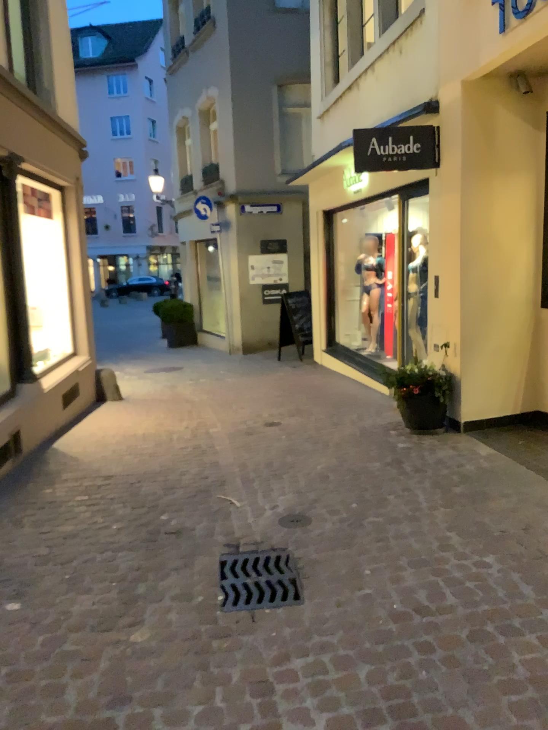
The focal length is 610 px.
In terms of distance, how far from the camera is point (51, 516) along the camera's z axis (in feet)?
12.2

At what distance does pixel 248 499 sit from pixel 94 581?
1293mm

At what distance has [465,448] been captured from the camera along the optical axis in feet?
15.4

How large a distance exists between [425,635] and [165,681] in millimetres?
978

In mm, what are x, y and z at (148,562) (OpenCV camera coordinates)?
(-626, 1032, 3078)

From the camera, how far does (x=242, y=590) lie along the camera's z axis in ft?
9.24

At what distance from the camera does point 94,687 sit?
2.10 m

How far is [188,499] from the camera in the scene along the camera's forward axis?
3977 mm

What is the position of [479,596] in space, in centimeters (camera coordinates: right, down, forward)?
(87, 101, 258)

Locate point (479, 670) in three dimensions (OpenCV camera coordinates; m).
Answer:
(0.71, 1.08, 2.11)

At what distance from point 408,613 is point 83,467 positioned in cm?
298

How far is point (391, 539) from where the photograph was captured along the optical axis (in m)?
3.22

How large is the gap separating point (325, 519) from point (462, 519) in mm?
766

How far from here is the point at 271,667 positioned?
7.23 ft

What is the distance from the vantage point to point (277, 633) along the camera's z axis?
243 cm

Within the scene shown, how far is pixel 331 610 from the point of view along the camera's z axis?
2578mm
